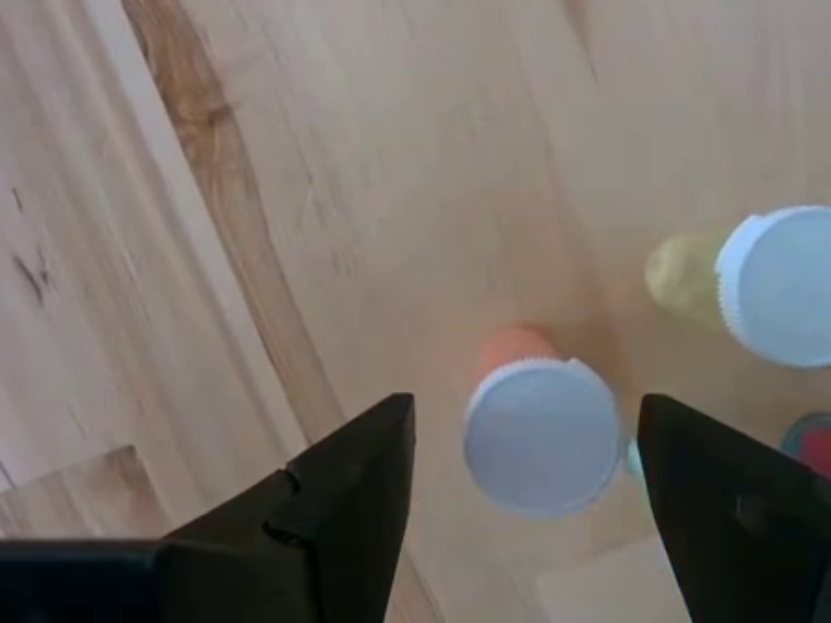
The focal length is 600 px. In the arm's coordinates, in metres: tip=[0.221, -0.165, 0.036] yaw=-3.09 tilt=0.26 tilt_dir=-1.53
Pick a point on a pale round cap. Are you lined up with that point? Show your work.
Pale round cap: at (543, 424)
Where the gripper would land: (539, 424)
Error right in the picture ≈ -0.001 m
Error up in the picture ≈ 0.003 m
Picture right, in the arm's axes = (cos(yaw), sin(yaw)) = (cos(-3.09), sin(-3.09)) = (-0.999, -0.052)
Picture up, in the arm's axes = (-sin(yaw), cos(yaw)) = (0.052, -0.999)
Move = error right × picture right + error up × picture up = -0.001 × (-0.999, -0.052) + 0.003 × (0.052, -0.999) = (0.001, -0.003) m
New position = tip + move = (0.221, -0.165) + (0.001, -0.003) = (0.222, -0.168) m
Distance to move = √(0.001² + (-0.003)²) = 0.003 m
Lined up (within 0.02 m)? 0.003 < 0.02, so yes
